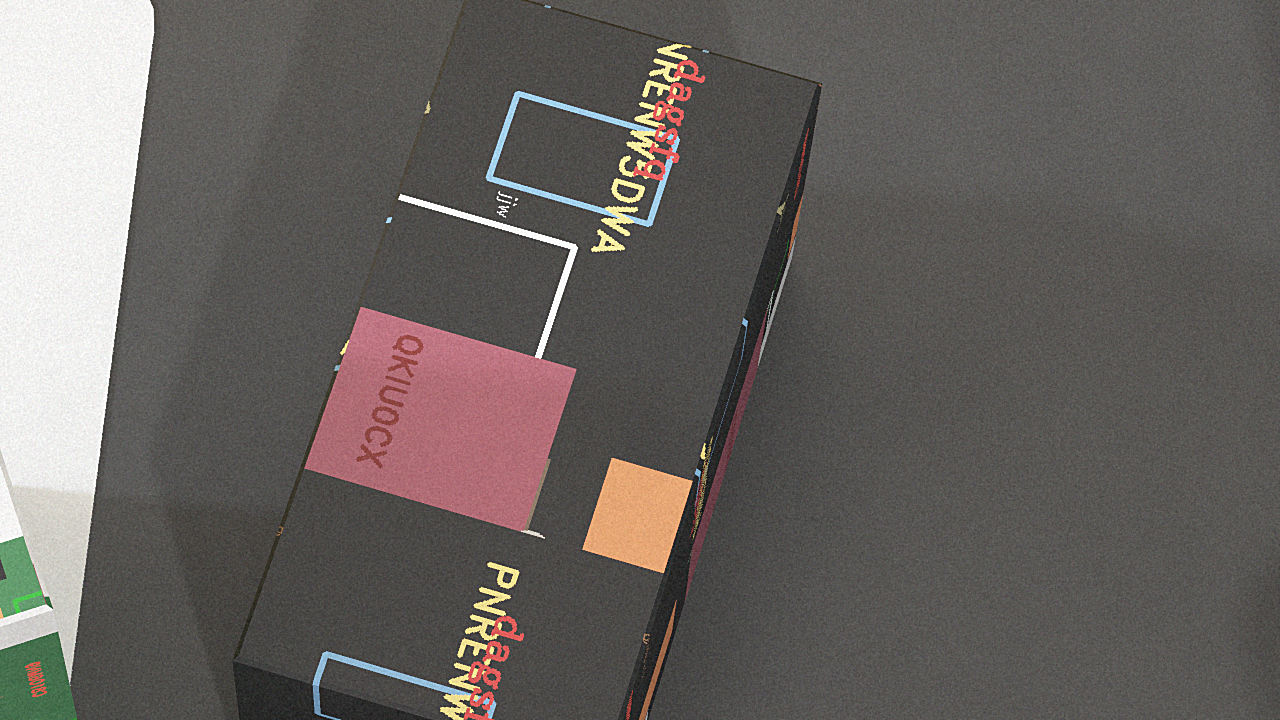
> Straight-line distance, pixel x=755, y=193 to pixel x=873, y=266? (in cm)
Approximately 8.1 centimeters
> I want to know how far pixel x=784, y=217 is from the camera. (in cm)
Approximately 79.2 centimeters
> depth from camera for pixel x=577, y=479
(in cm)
Approximately 75.9 centimeters
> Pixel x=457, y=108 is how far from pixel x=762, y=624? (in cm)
Approximately 11.3 centimeters
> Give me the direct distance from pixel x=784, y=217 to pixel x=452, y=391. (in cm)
Approximately 6.9 centimeters
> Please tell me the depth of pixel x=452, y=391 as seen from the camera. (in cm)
Approximately 76.4 centimeters
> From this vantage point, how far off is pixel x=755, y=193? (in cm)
Approximately 78.1 centimeters
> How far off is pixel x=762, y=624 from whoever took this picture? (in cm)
Approximately 82.9 centimeters
